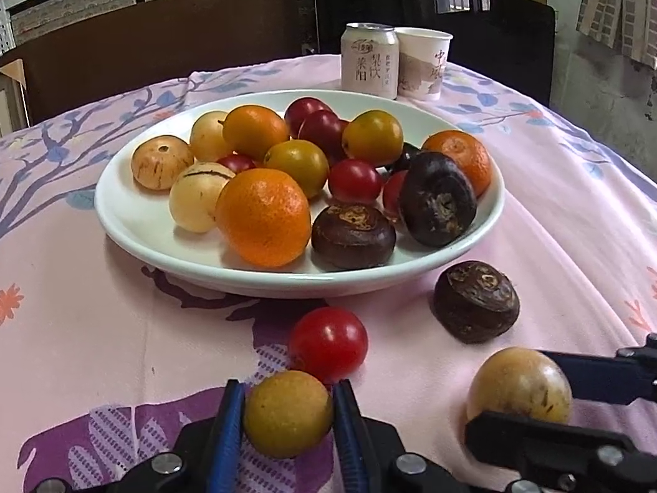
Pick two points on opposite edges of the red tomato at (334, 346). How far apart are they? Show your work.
True size ≈ 3.0 cm
Opposite edges: (293, 327), (364, 360)
Size in pixels = √((364 - 293)² + (360 - 327)²) = 78 px
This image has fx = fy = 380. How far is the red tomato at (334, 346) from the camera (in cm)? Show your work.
Distance from the camera = focal length × true size / size in pixels = 380 × 3.0 / 78 = 14.6 cm
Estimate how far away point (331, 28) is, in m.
0.882
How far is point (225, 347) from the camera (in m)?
0.167
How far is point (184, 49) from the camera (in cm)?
89.6
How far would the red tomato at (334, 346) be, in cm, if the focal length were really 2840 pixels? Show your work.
Distance from the camera = focal length × true size / size in pixels = 2840 × 3.0 / 78 = 109.2 cm
